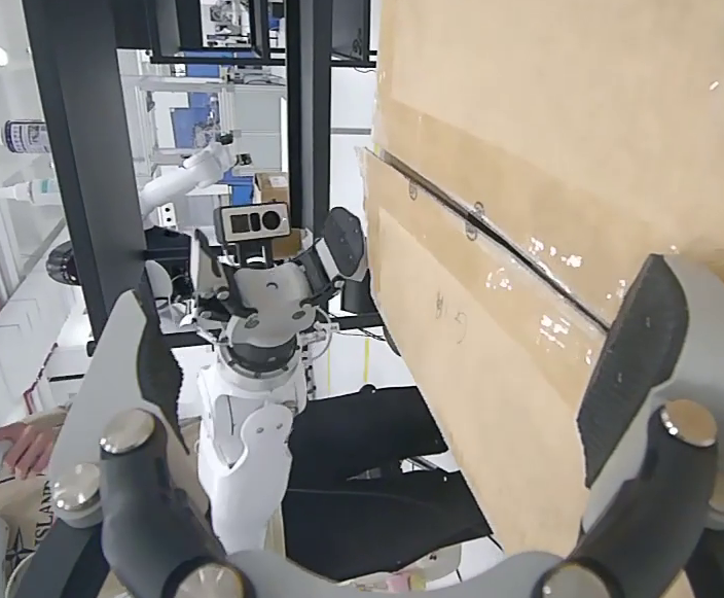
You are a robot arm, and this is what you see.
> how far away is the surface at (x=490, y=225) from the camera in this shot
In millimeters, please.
177 millimeters
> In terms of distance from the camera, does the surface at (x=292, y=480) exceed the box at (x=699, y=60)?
yep
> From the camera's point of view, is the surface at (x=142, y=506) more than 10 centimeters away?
nope
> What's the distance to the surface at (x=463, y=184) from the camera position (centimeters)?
19.5 centimeters
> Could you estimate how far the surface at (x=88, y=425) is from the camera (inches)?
3.5 inches
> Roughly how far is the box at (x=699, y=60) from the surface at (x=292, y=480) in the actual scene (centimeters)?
85.0 centimeters
